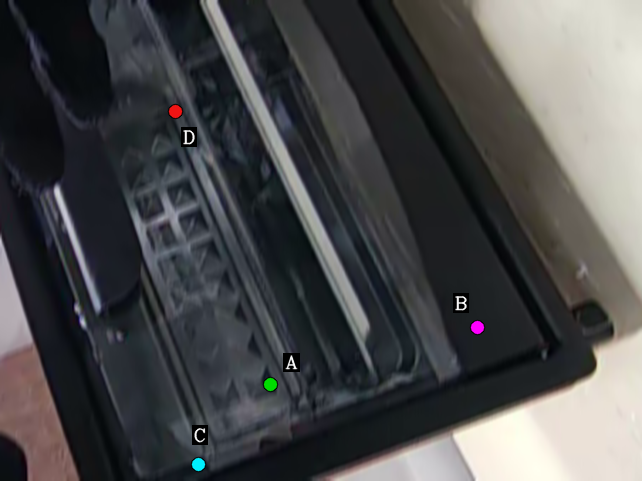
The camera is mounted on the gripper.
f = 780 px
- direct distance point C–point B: 4.1 inches
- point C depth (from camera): 10.0 inches
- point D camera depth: 11.6 inches
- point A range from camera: 10.6 inches
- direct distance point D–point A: 4.3 inches
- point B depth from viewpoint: 10.9 inches
